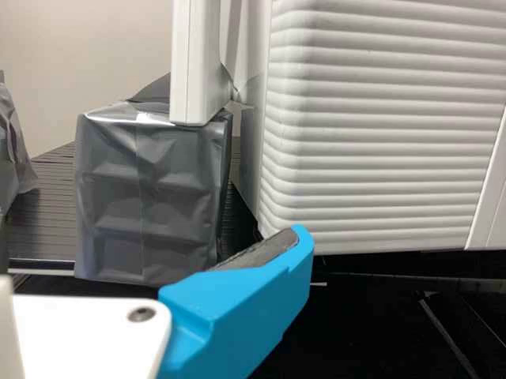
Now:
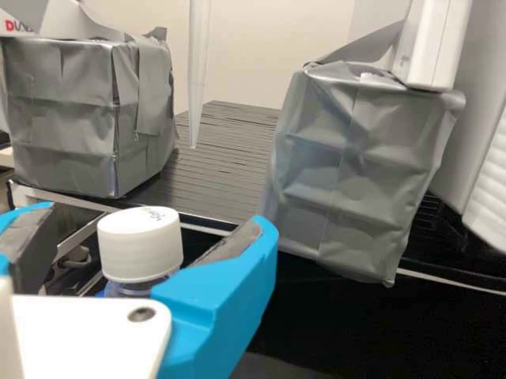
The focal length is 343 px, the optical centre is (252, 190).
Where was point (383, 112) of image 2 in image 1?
[163, 145]
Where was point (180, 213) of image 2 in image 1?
[10, 259]
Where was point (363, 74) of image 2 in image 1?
[139, 114]
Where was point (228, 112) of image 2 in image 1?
hidden
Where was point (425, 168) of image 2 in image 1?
[209, 189]
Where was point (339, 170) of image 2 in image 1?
[141, 200]
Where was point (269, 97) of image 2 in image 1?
hidden
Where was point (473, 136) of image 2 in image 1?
[257, 156]
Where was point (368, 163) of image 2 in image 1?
[162, 190]
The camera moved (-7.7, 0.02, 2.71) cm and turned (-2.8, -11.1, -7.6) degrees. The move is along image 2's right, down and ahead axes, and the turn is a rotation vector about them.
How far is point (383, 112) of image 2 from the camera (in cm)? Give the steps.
Match in image 1: (163, 145)
Lens distortion: small
With the camera's turn undone = (163, 145) rotated by (2.8, 11.1, 7.6) degrees = (238, 123)
Disparity in x = 238 - 383 = -145 px
Pixels from centre = 238 - 252 = -14 px
Depth = (focal length * move right - pixels from centre * move ahead) / disparity = (343 * (-7.7) - (-14) * 2.71) / (-145) = (-2641.1 - (-37.94)) / (-145) = -2603.16 / (-145) = 18.0 cm
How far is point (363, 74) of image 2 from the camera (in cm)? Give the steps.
Match in image 1: (139, 114)
Lens distortion: small
With the camera's turn undone = (139, 114) rotated by (2.8, 11.1, 7.6) degrees = (220, 90)
Disparity in x = 220 - 363 = -143 px
Pixels from centre = 220 - 252 = -32 px
Depth = (focal length * move right - pixels from centre * move ahead) / disparity = (343 * (-7.7) - (-32) * 2.71) / (-143) = (-2641.1 - (-86.72)) / (-143) = -2554.38 / (-143) = 17.9 cm
